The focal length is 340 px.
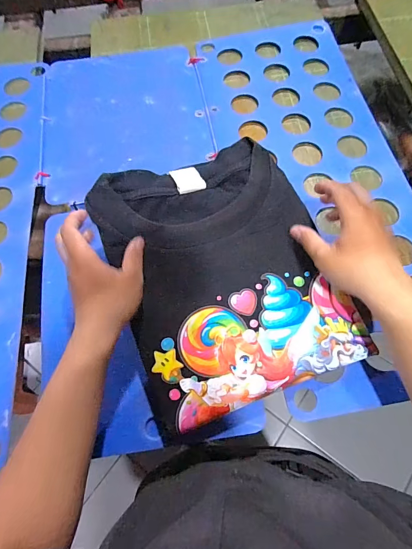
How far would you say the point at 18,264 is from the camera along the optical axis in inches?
15.88

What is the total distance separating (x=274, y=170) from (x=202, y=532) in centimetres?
35.3

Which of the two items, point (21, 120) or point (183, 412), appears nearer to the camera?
point (183, 412)

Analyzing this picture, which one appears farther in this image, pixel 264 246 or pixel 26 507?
pixel 264 246

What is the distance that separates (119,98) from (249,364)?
0.433m

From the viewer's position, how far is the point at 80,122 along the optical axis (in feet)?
1.597

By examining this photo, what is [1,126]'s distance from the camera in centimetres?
49.1

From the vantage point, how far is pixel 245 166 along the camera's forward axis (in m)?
0.384

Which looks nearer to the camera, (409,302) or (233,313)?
(409,302)

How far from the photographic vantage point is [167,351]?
32.2 cm

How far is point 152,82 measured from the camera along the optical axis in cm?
52.2

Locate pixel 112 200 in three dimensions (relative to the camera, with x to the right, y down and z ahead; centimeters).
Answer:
(-9.5, -7.5, 34.5)

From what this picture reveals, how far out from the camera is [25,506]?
25.1 centimetres

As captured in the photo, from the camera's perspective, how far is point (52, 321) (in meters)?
0.377

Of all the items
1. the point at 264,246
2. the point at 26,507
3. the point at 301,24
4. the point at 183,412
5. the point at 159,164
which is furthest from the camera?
the point at 301,24

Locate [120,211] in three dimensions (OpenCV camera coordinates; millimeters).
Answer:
(-87, -65, 347)

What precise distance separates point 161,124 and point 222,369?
0.359 meters

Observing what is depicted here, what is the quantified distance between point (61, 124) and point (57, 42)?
0.276 metres

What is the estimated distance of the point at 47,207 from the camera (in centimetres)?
42.6

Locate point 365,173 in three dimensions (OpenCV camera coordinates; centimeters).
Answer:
(20.9, -13.2, 44.4)

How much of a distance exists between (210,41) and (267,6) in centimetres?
14.4

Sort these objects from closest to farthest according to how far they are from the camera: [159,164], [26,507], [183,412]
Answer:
1. [26,507]
2. [183,412]
3. [159,164]

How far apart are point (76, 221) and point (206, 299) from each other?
0.475ft
